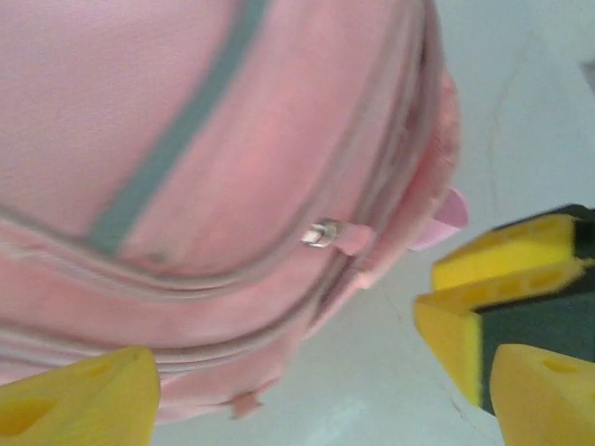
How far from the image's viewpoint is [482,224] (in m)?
0.331

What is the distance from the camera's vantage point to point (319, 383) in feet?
0.846

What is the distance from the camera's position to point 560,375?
0.243ft

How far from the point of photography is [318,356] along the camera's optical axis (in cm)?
26.0

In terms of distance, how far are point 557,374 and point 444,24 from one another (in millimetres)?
338

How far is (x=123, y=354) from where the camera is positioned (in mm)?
89

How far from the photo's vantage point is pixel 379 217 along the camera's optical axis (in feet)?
0.664

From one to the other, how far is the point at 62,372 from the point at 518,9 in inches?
17.93

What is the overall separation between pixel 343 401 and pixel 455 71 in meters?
0.261

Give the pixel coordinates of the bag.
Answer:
[160, 104]

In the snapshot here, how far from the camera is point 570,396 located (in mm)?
67

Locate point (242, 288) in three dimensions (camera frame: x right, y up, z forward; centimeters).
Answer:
(-1.9, -2.3, 15.7)

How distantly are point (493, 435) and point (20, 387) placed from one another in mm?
317

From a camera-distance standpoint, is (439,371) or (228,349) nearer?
(228,349)

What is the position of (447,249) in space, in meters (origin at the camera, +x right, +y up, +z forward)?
(0.108, -0.019, 0.313)

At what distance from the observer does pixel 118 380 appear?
81 millimetres

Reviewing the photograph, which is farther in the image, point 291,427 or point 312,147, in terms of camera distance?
point 291,427

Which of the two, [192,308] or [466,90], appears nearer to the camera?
[192,308]
